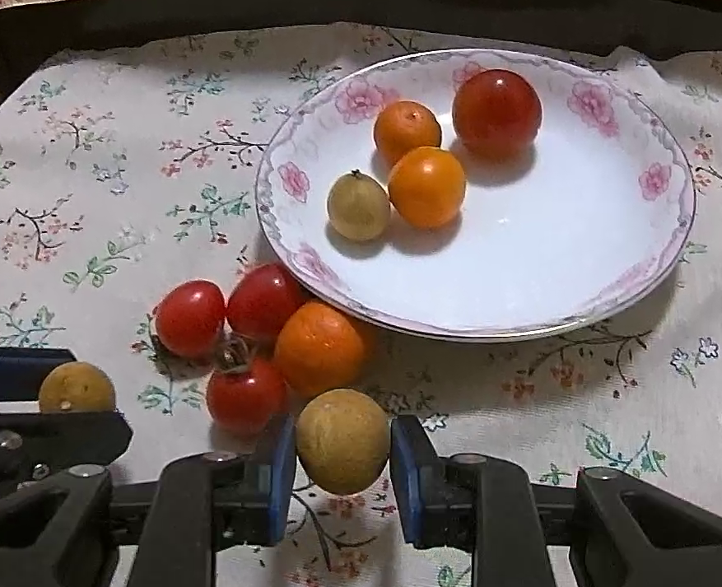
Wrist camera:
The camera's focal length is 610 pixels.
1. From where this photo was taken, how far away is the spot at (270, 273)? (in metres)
Around 0.225m.
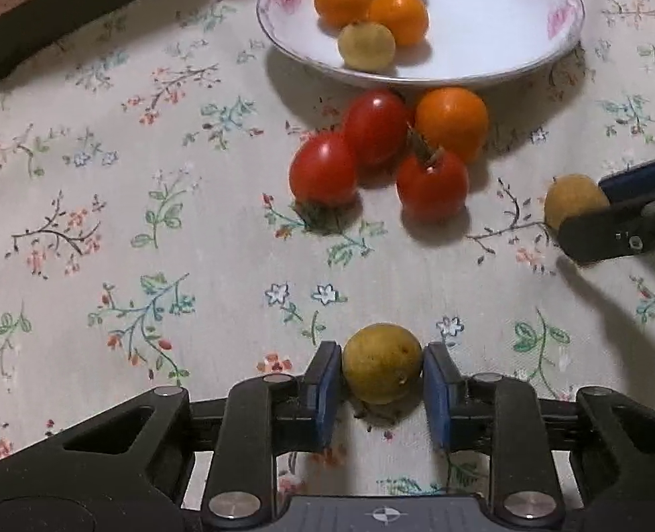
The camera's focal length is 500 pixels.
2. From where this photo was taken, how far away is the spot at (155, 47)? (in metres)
Around 0.297m.
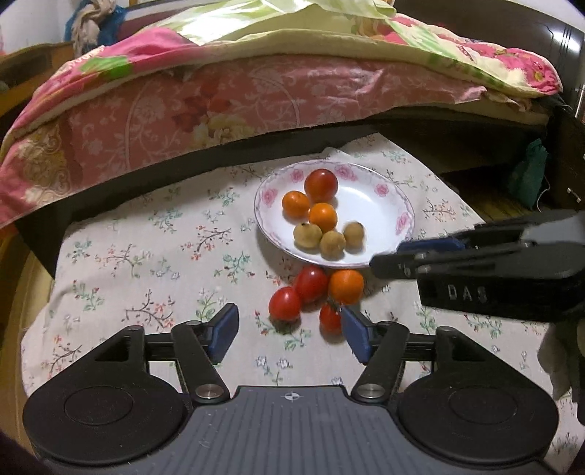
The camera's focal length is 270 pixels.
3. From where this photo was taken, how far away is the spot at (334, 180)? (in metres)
Around 0.322m.
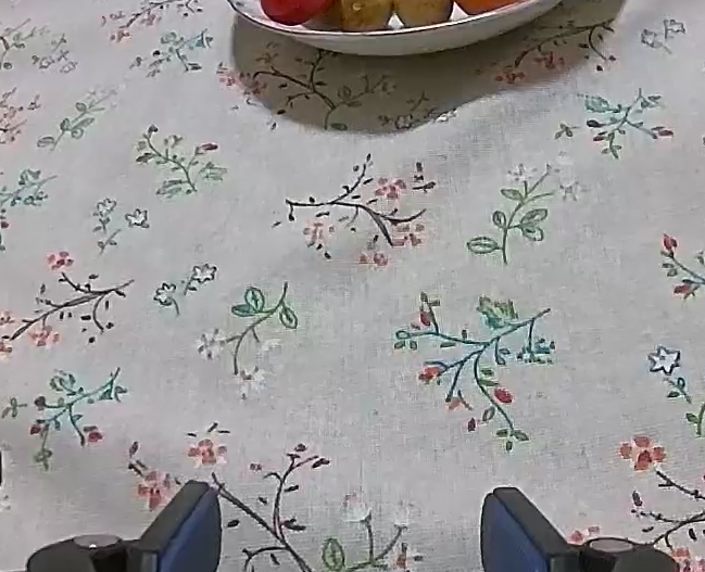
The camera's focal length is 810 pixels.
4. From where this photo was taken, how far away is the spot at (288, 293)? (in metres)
Around 0.262m.
